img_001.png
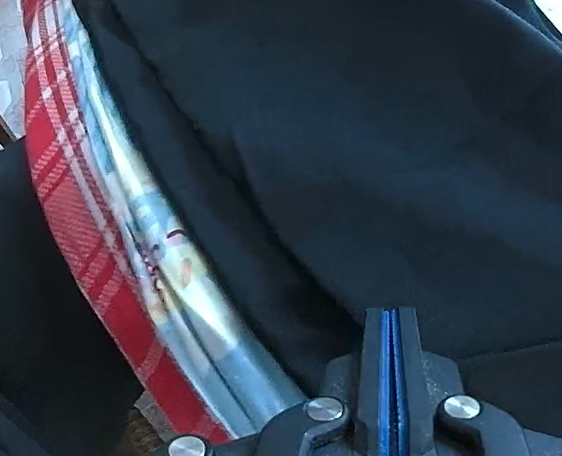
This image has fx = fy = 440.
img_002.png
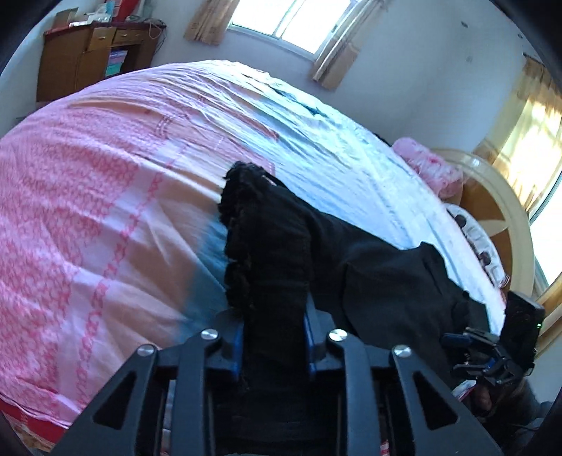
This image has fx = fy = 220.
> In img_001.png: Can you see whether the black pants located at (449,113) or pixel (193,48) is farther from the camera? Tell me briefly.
I'd go with pixel (193,48).
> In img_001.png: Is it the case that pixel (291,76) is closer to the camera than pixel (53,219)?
yes
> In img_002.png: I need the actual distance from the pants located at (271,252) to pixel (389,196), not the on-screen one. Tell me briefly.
Around 42.8cm, point to point.
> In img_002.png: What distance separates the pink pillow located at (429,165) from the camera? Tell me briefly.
That's 112.4cm.
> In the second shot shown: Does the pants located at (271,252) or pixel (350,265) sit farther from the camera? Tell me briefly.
Pixel (350,265), it's more distant.
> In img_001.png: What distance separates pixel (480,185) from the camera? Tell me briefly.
About 14.1cm from the camera.
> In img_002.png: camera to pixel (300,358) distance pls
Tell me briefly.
About 8.7cm.
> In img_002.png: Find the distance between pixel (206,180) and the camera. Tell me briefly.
That's 16.0cm.
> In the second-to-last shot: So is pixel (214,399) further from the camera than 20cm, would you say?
no
